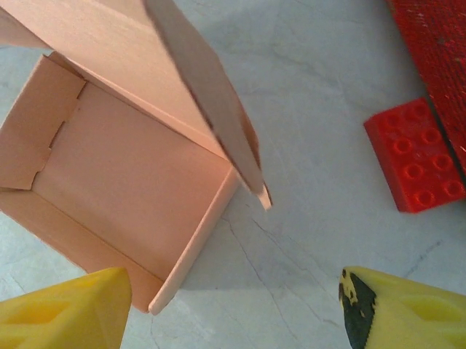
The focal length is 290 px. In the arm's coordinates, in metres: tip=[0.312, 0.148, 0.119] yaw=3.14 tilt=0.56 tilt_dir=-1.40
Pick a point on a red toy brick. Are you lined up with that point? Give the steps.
Red toy brick: at (421, 172)
Spot straight below the gripper: (250, 240)
Error right in the image ≈ 0.099 m
Error up in the image ≈ 0.042 m
Image right, in the arm's axes = (cos(yaw), sin(yaw)) = (cos(3.14), sin(3.14)) = (-1.000, 0.002)
Image up, in the arm's axes = (-sin(yaw), cos(yaw)) = (-0.002, -1.000)
Move = error right × image right + error up × image up = 0.099 × (-1.000, 0.002) + 0.042 × (-0.002, -1.000) = (-0.099, -0.042) m
Target = tip + move = (0.312, 0.148) + (-0.099, -0.042) = (0.213, 0.106) m
Distance to move = √((-0.099)² + (-0.042)²) = 0.108 m
Lined up (within 0.02 m)? 0.108 ≥ 0.02, so no
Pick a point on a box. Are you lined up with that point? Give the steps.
Box: at (128, 138)
Spot straight below the gripper: (250, 240)
Error right in the image ≈ -0.092 m
Error up in the image ≈ 0.077 m
Image right, in the arm's axes = (cos(yaw), sin(yaw)) = (cos(3.14), sin(3.14)) = (-1.000, 0.002)
Image up, in the arm's axes = (-sin(yaw), cos(yaw)) = (-0.002, -1.000)
Move = error right × image right + error up × image up = -0.092 × (-1.000, 0.002) + 0.077 × (-0.002, -1.000) = (0.092, -0.077) m
Target = tip + move = (0.312, 0.148) + (0.092, -0.077) = (0.404, 0.071) m
Distance to move = √(0.092² + (-0.077)²) = 0.120 m
Lined up (within 0.02 m)? 0.120 ≥ 0.02, so no
